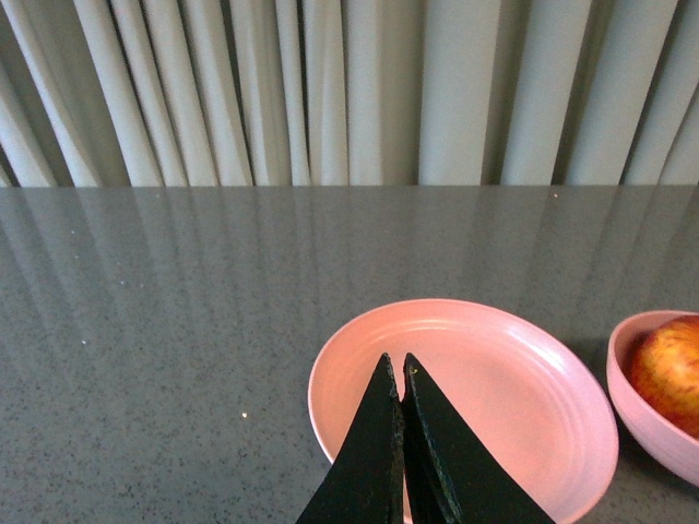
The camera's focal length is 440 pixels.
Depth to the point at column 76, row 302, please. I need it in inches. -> 16.5 in
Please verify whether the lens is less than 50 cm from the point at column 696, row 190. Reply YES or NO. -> NO
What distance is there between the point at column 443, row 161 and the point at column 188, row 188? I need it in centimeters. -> 39.5 cm
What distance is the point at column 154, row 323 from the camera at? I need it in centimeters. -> 39.1 cm
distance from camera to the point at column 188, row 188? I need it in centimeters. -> 67.6 cm
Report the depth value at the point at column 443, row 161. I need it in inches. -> 25.8 in
